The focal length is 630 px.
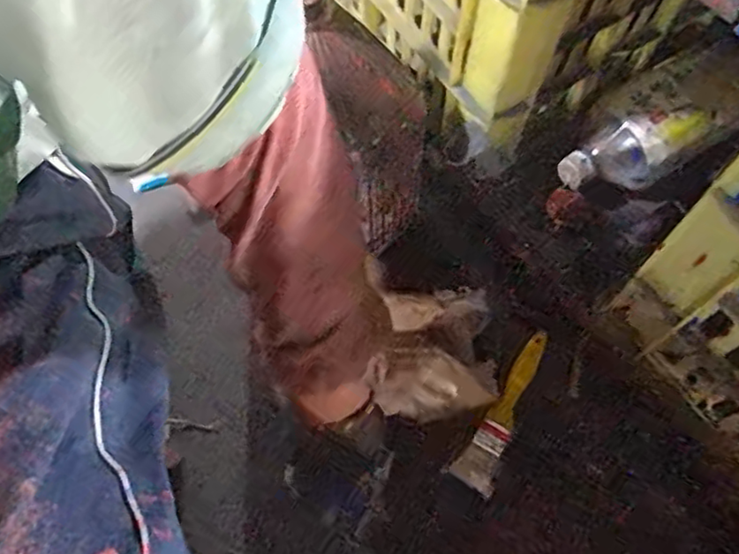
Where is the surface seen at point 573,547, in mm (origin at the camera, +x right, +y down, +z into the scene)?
(188, 249, 583)

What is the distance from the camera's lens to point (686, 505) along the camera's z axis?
0.540 meters

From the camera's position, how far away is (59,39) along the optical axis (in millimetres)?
198

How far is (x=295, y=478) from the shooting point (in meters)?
0.621

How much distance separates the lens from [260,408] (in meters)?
0.637

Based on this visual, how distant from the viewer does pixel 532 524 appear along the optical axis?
1.974ft

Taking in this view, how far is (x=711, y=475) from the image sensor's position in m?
0.526

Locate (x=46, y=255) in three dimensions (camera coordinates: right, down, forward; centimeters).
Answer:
(-16.6, -1.1, 32.5)

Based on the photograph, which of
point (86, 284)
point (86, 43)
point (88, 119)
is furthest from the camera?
point (86, 284)

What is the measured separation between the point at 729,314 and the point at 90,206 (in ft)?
1.330

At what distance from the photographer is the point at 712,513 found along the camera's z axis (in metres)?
0.525

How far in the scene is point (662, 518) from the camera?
0.551 meters

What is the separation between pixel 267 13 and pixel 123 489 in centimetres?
20.0

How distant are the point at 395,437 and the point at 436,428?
0.138 feet

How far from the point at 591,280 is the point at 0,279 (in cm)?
48.4

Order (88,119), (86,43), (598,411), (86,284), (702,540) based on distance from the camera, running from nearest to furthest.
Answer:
(86,43) → (88,119) → (86,284) → (702,540) → (598,411)

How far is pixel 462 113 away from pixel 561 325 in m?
0.222

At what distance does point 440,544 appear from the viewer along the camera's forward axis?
0.608 m

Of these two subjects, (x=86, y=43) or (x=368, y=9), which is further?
(x=368, y=9)

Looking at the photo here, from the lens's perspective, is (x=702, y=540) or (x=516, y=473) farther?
(x=516, y=473)

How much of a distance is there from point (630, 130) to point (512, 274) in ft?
0.556

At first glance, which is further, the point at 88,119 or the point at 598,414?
the point at 598,414

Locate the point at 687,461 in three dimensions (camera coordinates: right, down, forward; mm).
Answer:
(272, 158, 540)
